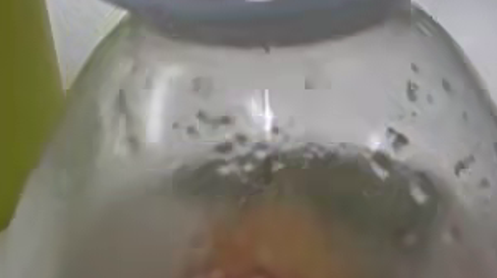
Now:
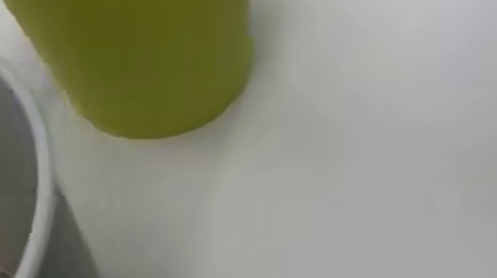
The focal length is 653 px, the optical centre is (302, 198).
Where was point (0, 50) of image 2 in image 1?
out of view
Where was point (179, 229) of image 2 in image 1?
out of view
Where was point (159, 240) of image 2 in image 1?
out of view
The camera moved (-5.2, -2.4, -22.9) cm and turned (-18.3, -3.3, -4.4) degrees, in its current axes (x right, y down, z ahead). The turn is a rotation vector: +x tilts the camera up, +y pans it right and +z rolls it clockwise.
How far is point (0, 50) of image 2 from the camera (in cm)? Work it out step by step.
In image 1: out of view, so can't triangulate
Depth ≈ 56.3 cm
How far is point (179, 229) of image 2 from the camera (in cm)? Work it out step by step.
In image 1: out of view, so can't triangulate
Depth ≈ 47.4 cm
